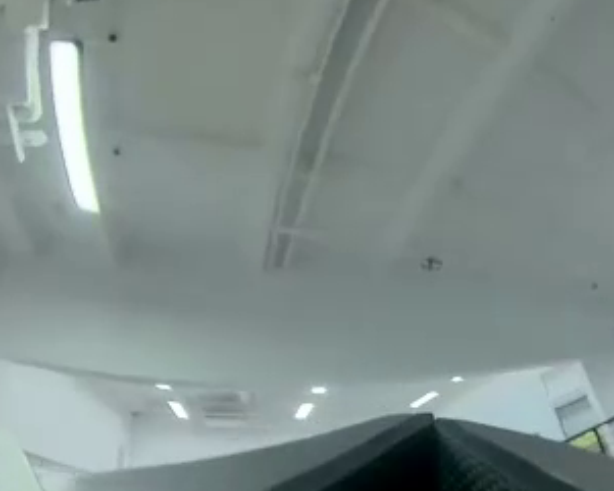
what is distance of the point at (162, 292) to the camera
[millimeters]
Around 3085 mm.
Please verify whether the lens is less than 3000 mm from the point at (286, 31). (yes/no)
Yes.
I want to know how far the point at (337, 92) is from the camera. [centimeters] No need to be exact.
About 213 cm.
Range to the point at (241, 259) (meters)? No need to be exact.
I'd estimate 3.38 m.
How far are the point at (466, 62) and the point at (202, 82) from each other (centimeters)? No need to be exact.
189 cm or so.
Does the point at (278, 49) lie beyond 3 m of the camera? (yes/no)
No.
